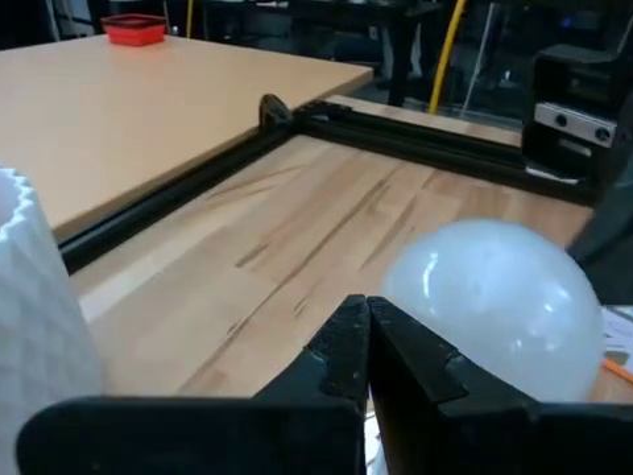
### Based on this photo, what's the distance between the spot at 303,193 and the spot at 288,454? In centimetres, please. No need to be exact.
Somewhere around 41 centimetres.

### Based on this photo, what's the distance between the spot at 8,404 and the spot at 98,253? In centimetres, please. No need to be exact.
Somewhere around 18 centimetres.

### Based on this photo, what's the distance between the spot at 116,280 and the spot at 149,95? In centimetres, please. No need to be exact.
Somewhere around 48 centimetres.

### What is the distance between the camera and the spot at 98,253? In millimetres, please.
337 millimetres.

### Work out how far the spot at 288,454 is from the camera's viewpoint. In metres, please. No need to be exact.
The camera is 0.03 metres from the spot at 288,454.

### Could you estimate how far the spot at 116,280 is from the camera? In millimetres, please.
316 millimetres or so.

